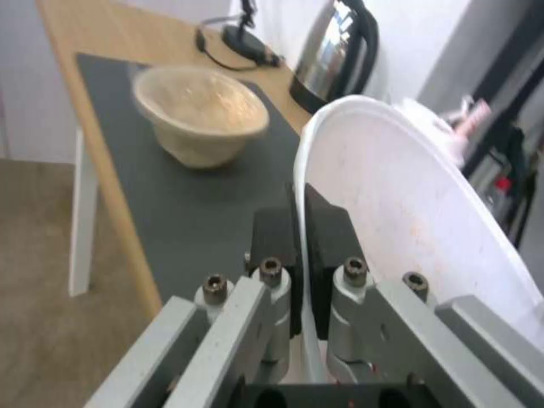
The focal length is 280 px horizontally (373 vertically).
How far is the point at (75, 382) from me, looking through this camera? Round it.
around 78 centimeters
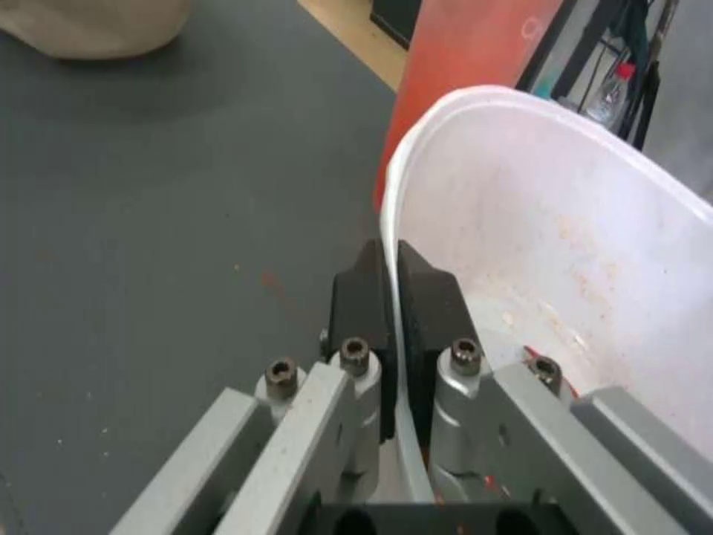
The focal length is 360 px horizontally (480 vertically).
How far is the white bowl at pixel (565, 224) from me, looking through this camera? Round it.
around 21 centimeters
